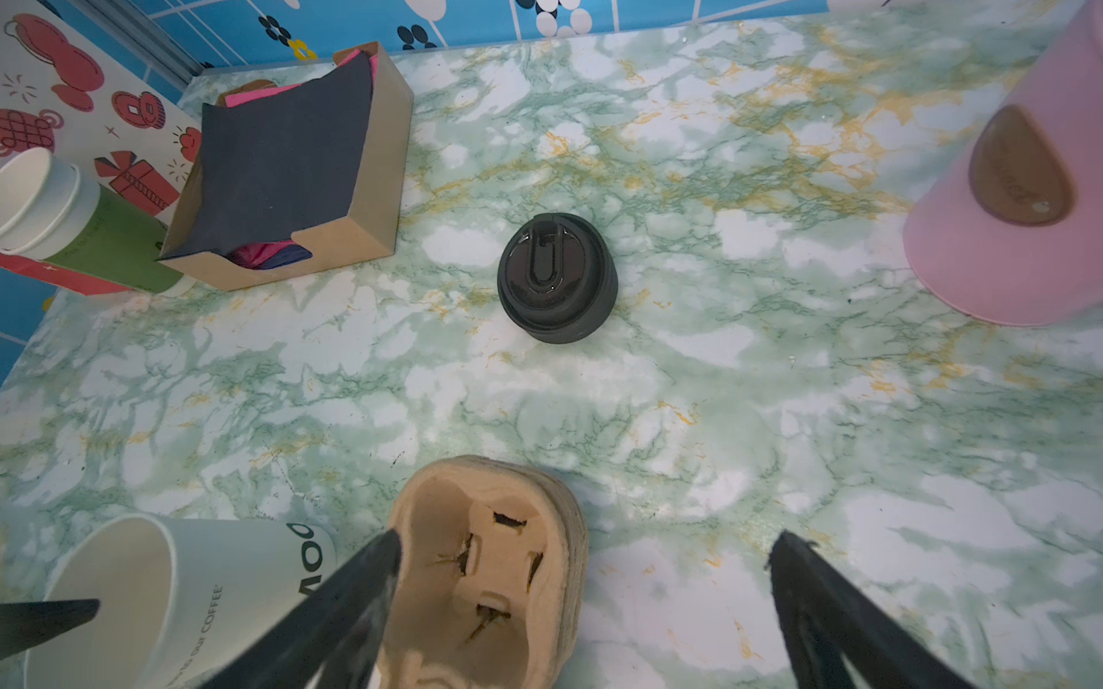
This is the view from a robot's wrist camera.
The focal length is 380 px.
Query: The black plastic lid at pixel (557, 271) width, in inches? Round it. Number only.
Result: 3
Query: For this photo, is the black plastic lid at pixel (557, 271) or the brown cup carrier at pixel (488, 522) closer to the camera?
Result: brown cup carrier
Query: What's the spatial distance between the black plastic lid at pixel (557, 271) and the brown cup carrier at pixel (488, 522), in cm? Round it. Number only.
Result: 16
